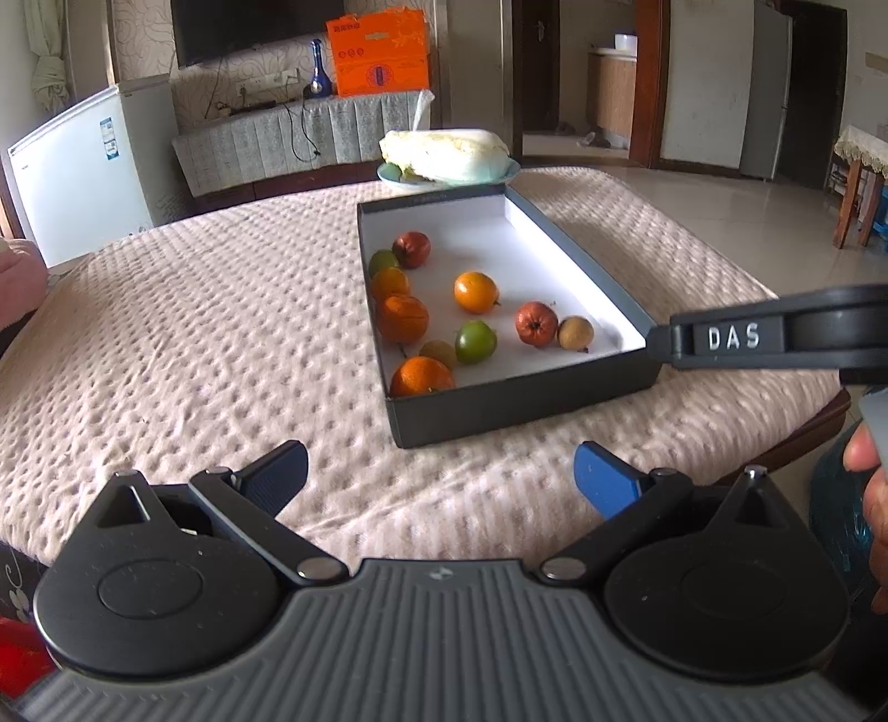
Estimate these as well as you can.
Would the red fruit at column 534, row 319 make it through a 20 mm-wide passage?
No.
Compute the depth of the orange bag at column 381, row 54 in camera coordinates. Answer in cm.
Approximately 141.2 cm.
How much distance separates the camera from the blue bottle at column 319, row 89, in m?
Approximately 1.666 m.
